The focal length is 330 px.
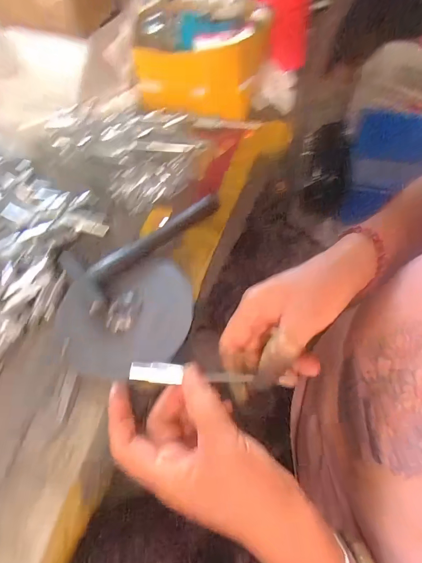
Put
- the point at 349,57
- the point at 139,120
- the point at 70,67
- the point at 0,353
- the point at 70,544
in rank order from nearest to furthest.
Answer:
the point at 70,544 → the point at 0,353 → the point at 139,120 → the point at 70,67 → the point at 349,57

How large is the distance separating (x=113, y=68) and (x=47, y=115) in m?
0.121

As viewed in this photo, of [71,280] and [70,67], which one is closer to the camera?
[71,280]

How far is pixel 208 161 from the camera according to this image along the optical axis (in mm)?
426

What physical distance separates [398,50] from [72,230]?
144.7cm

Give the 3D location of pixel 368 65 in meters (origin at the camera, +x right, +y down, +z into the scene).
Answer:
(0.572, -0.784, 1.214)

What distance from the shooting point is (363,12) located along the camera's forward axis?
3.392 feet

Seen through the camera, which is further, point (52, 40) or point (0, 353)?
point (52, 40)

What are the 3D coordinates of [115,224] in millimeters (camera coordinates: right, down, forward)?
(-109, -65, 383)

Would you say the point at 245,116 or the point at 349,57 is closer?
the point at 245,116

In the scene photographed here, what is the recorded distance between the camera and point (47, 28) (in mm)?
583

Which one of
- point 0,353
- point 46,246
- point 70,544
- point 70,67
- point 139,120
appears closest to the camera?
point 70,544

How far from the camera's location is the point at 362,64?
1.198 m

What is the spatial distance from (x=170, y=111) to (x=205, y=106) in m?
0.048

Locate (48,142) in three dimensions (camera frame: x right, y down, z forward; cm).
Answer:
(-23.2, -19.9, 47.8)

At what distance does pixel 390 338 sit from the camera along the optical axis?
0.903 feet

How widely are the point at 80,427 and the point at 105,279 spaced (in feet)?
0.435

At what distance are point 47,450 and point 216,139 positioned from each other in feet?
1.295

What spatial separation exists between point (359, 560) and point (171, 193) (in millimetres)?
369

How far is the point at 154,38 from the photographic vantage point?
462mm

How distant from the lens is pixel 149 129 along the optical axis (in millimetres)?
456

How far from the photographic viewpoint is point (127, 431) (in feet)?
0.793

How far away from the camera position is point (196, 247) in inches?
13.89
